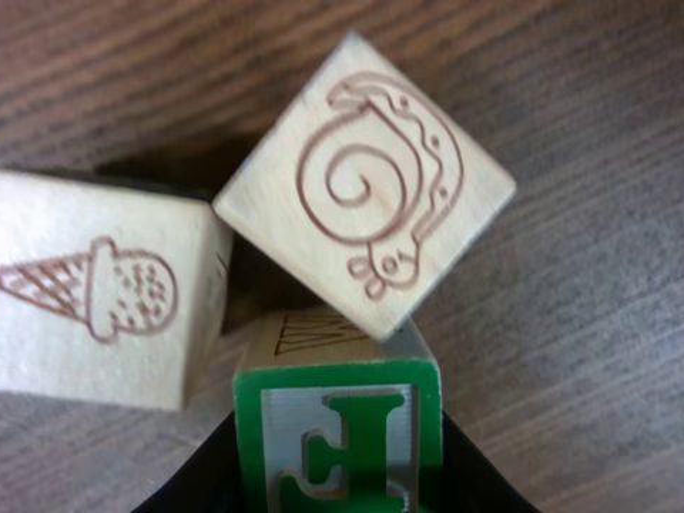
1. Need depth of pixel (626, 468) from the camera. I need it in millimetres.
106
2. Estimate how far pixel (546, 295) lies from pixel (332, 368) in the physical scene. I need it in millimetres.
55
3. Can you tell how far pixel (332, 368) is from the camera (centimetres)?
6.5
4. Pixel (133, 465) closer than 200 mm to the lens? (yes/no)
yes
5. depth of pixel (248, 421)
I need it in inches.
2.6
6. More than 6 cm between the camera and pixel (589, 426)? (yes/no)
yes
